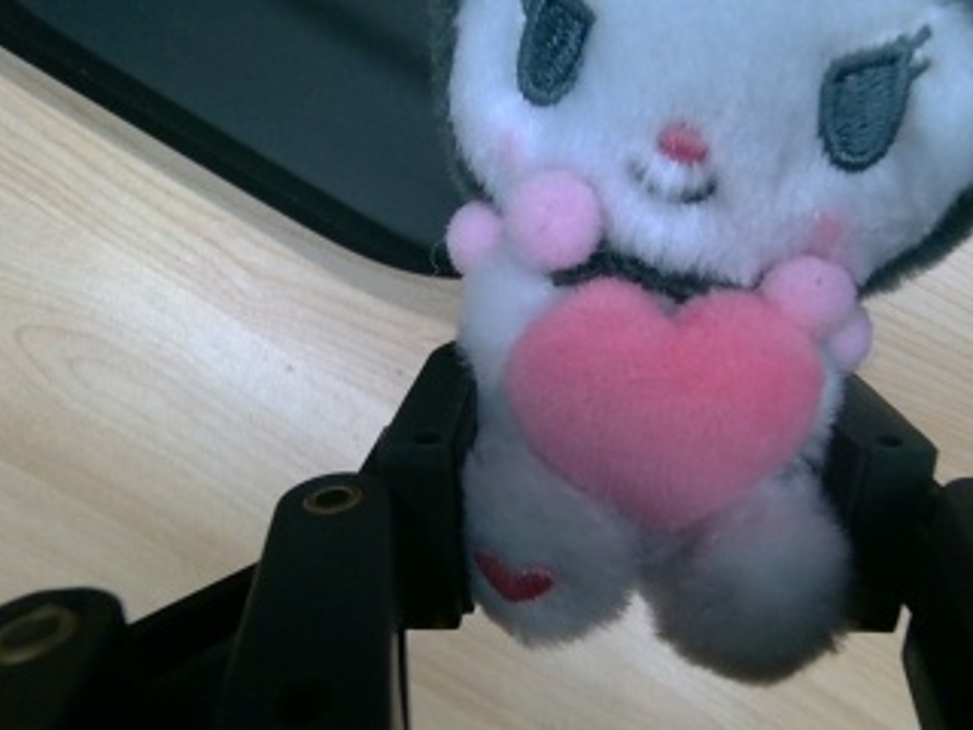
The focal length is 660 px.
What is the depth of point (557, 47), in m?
0.070
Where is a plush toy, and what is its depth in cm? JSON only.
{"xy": [728, 156], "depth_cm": 7.1}
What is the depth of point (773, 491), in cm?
8.0
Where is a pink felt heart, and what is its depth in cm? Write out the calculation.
Pixel: (667, 399)
Endpoints: (572, 479), (755, 296)
Size in pixels = √((755 - 572)² + (479 - 296)²) = 259 px
Real size ≈ 3.0 cm
Depth = focal length · real size / size in pixels = 660 · 3.0 / 259 = 7.6 cm
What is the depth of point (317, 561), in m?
0.063
